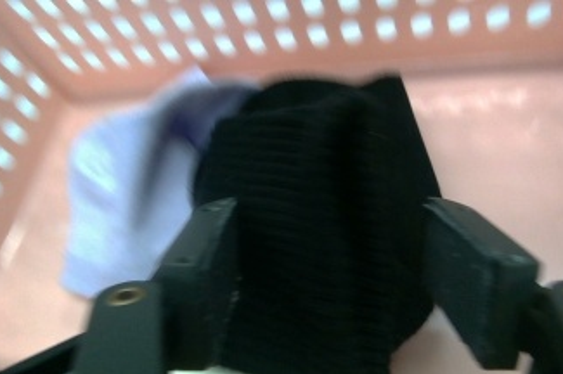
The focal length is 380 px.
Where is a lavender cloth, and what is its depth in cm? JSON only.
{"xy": [137, 151], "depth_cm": 13.4}
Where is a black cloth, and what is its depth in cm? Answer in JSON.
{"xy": [317, 158], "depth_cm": 8.9}
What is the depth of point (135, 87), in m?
0.21
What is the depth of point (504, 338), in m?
0.07
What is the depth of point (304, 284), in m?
0.09
